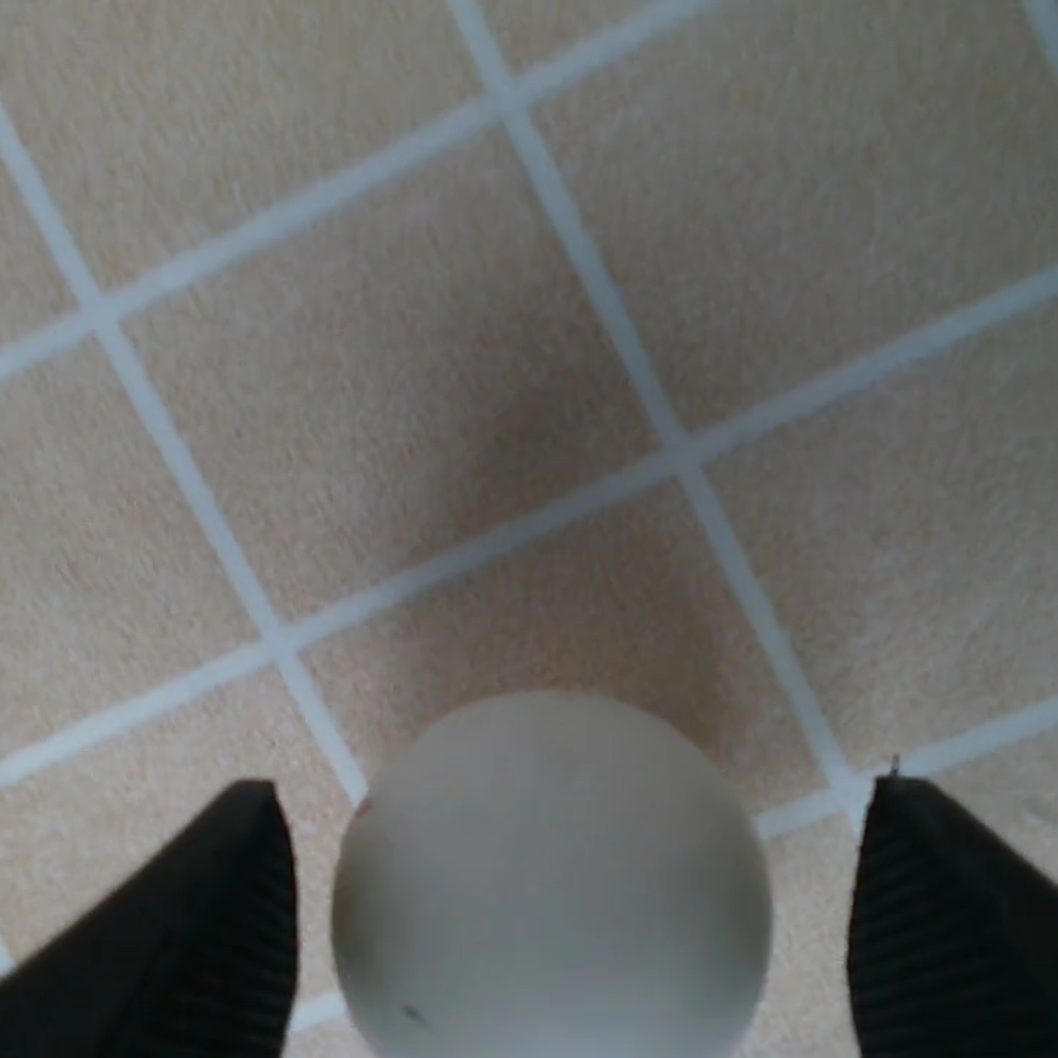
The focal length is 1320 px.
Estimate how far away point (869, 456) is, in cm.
13.0
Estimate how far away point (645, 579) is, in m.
0.134
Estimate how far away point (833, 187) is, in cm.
12.6
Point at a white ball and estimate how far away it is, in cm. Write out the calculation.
Location: (554, 894)
Opposite edges: (337, 875), (767, 875)
Span in pixels = 767 − 337 = 430 px
Real span ≈ 3.7 cm
Distance = focal length × real span / span in pixels = 1320 × 3.7 / 430 = 11.4 cm
